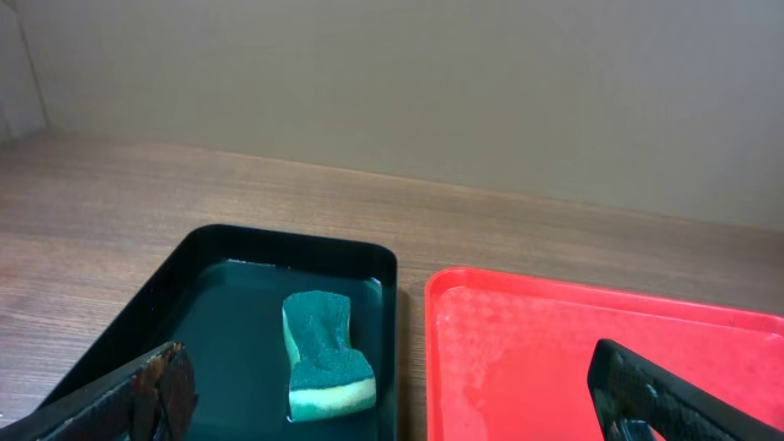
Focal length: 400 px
Only counting the approach direction, the black tray at (208, 304) is forward of the fingertip plane by 20 cm.
The horizontal offset in the image from the tool tip to the green sponge is 4 cm left.
From the end effector fingertips to the red tray at (516, 326) it is 29 cm.
